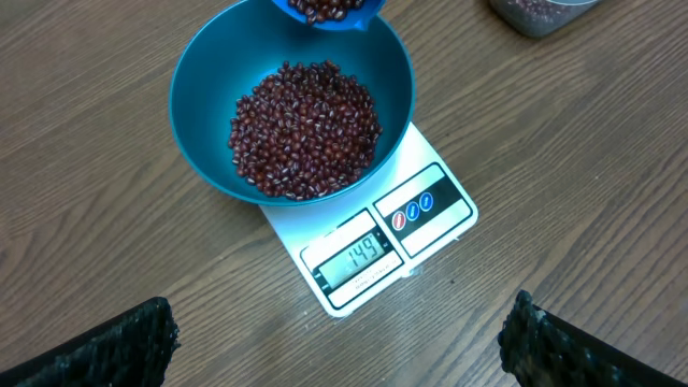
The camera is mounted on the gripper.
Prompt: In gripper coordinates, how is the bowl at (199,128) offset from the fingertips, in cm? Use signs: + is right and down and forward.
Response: [-11.0, -0.2, 18.5]

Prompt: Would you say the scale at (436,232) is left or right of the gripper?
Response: right

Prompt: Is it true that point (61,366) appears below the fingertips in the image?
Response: yes

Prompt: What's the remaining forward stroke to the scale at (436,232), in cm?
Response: 17.8

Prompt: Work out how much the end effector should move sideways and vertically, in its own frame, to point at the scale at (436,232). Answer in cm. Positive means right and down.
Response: [7.7, 8.5]

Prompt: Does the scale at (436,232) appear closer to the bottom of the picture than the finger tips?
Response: no

